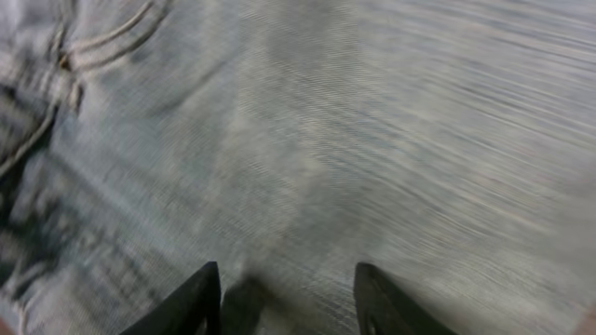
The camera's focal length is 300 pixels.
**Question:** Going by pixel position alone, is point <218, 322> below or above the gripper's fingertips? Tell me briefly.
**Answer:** Point <218, 322> appears below the gripper's fingertips in the photo.

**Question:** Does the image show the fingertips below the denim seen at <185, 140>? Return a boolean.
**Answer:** True.

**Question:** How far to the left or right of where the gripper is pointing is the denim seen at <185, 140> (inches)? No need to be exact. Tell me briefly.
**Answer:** 2 inches to the left, roughly.

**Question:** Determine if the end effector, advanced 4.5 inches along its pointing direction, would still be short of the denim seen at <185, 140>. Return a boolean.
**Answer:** false

